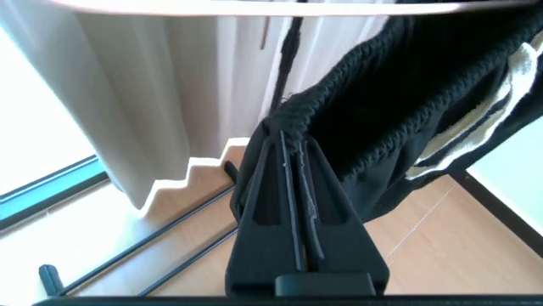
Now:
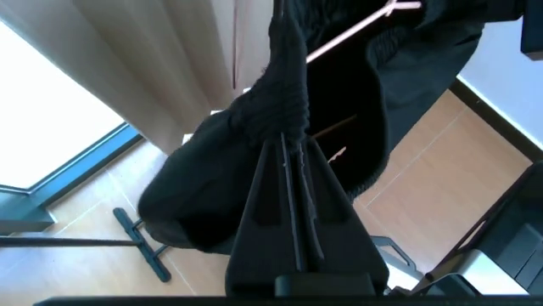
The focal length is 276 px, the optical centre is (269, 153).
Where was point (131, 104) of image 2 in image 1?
[100, 124]
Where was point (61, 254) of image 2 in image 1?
out of view
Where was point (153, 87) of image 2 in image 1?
[131, 111]
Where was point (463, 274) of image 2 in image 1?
out of view
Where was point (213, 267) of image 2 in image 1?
out of view
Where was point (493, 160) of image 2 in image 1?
[490, 240]
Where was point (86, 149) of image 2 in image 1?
[28, 184]
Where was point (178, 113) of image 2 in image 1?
[154, 150]
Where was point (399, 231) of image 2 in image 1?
out of view
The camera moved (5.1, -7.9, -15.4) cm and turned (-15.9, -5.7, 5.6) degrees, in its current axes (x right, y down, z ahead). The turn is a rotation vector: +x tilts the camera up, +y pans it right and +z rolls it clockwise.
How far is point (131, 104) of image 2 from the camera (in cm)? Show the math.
Same point in image 1: (100, 124)
Lens distortion: small
With the camera's turn undone = (100, 124) rotated by (15.9, 5.7, -5.6) degrees = (121, 62)
Disparity in y = 62 - 104 = -42 px
Pixels from centre = 62 - 153 = -91 px
Depth = (focal length · move down - pixels from centre · move ahead) / disparity = (276 · (-7.9) - (-91) · (-15.4)) / (-42) = (-2180.4 - 1401.4) / (-42) = -3581.8 / (-42) = 85.3 cm
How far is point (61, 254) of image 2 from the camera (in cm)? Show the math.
Same point in image 1: out of view, so can't triangulate
Depth by eye ≈ 120.7 cm
